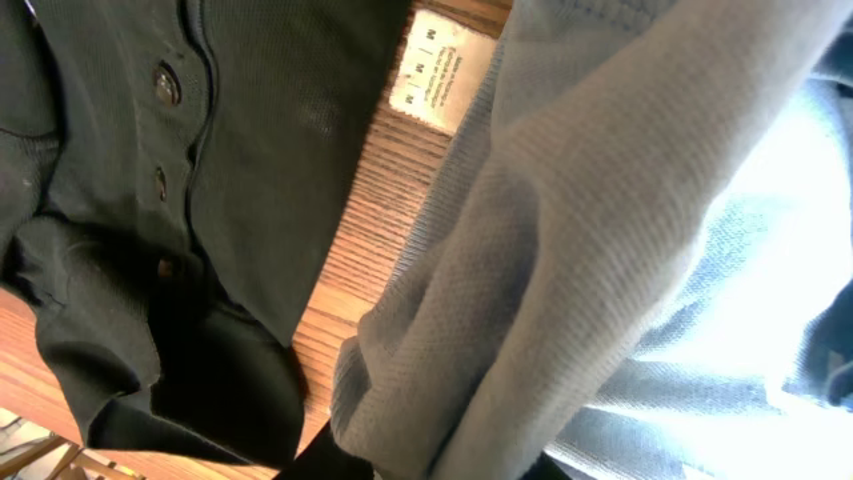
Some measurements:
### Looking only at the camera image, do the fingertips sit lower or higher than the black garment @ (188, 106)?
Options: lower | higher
lower

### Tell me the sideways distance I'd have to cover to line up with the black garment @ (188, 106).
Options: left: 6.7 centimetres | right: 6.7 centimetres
left: 6.7 centimetres

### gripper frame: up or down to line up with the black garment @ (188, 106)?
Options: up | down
up

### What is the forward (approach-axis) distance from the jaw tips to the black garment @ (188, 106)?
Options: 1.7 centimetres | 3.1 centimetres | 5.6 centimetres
5.6 centimetres

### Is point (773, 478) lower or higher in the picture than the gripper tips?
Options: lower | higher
lower

